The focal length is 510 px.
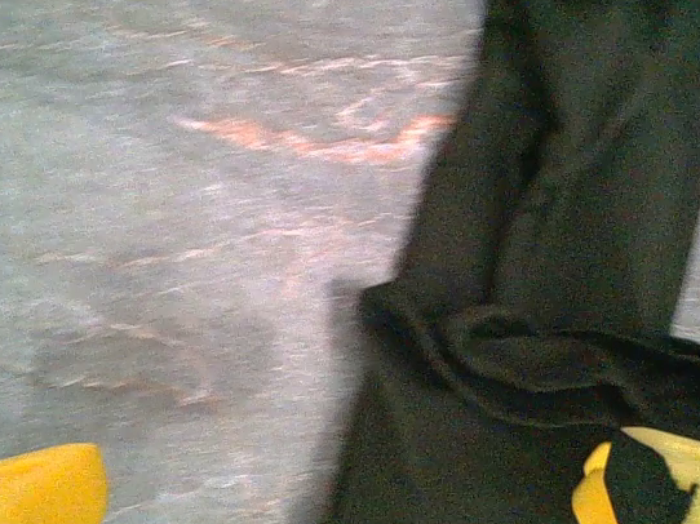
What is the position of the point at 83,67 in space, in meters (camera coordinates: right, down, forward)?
(-0.093, -0.068, 0.176)

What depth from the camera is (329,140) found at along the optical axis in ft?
0.694

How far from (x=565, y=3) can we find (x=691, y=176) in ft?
0.422

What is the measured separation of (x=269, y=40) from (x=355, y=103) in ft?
0.141

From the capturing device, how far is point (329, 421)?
209 millimetres

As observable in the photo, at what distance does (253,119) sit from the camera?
199 millimetres

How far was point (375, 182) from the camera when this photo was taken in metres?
0.219

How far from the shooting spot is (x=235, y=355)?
0.194 m

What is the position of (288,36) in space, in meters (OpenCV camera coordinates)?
(-0.025, -0.091, 0.206)

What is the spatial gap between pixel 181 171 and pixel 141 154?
1.5cm

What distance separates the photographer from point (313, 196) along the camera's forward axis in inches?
8.20

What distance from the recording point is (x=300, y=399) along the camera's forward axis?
20.4 cm

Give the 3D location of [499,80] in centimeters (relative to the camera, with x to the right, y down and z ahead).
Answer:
(6.9, -8.4, 23.5)

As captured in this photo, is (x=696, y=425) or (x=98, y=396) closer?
(x=98, y=396)

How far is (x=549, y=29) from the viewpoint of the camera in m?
0.231

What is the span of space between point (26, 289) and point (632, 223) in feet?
0.862

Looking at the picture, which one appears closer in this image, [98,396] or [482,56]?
[98,396]

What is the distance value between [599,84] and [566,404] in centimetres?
14.4

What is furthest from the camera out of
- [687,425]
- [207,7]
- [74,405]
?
[687,425]

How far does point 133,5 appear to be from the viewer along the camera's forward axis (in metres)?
0.183

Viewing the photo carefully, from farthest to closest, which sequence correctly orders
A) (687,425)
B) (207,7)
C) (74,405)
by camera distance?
(687,425) → (207,7) → (74,405)

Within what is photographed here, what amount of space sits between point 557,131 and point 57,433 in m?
0.233
